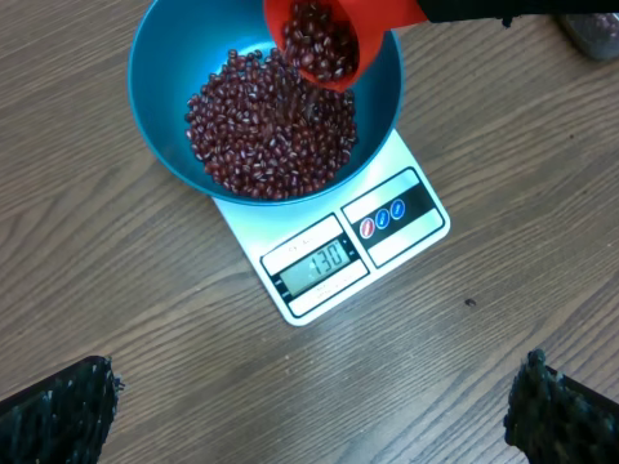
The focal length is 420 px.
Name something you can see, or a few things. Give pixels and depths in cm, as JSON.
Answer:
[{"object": "bowl", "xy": [164, 65], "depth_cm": 28.1}, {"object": "scale", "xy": [402, 221], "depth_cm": 32.9}]

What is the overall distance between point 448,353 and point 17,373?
33.2cm

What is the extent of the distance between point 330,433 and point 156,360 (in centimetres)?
14.5

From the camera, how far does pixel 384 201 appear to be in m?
0.33

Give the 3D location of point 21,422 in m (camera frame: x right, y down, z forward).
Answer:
(-0.047, 0.031, 0.068)

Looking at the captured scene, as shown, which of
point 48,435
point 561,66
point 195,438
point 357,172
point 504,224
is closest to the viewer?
point 48,435

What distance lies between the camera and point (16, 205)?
0.34 meters

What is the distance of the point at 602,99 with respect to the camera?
1.211 ft

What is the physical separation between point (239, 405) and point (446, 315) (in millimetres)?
178

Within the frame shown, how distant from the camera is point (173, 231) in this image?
0.34m

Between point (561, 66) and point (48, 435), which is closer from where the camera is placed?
point (48, 435)

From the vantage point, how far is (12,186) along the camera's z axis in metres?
0.34

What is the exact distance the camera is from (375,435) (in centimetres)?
32.0

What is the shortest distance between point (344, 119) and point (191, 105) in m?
0.11

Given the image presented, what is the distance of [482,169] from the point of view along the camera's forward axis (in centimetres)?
35.6

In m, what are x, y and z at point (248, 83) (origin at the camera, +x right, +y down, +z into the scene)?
(-0.045, -0.109, 0.307)

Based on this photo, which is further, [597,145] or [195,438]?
[597,145]

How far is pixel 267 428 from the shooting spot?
319mm
